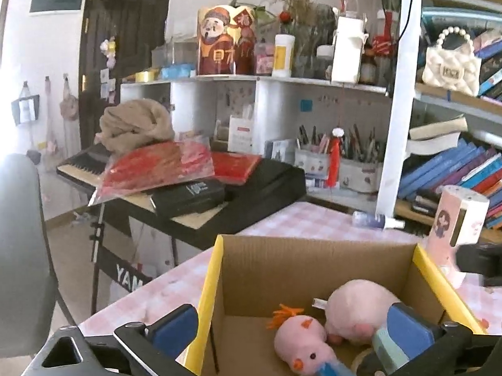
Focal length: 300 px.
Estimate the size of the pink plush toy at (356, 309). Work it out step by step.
Physical span ≈ 8.1 cm
Edges: (335, 343), (374, 282)
Span in pixels = sqrt((374 - 335)^2 + (343 - 282)^2) = 72 px
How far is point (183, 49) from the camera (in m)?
0.893
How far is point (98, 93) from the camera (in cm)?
162.6
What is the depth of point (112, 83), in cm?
149.9
